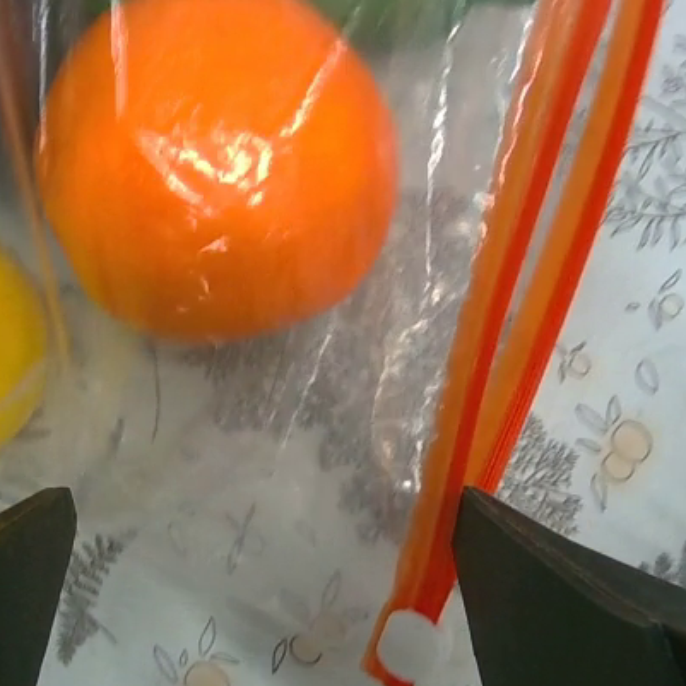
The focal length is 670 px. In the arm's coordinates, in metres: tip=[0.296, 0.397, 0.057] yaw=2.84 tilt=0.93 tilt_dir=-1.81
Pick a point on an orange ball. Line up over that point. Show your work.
Orange ball: pixel (218, 163)
Where the gripper would land: (271, 495)
Offset right in the image ~ -0.006 m
Offset up in the image ~ 0.066 m
Image right, in the arm's axes = (cos(yaw), sin(yaw)) = (cos(2.84), sin(2.84)) = (-0.955, 0.297)
Image up, in the arm's axes = (-sin(yaw), cos(yaw)) = (-0.297, -0.955)
Move = offset right * image right + offset up * image up = -0.006 * (-0.955, 0.297) + 0.066 * (-0.297, -0.955) = (-0.014, -0.065) m
Target = tip + move = (0.296, 0.397) + (-0.014, -0.065) = (0.282, 0.332) m
Length of the move = sqrt((-0.014)**2 + (-0.065)**2) = 0.066 m
Lined up before the move (within 0.02 m)? 0.066 >= 0.02, so no
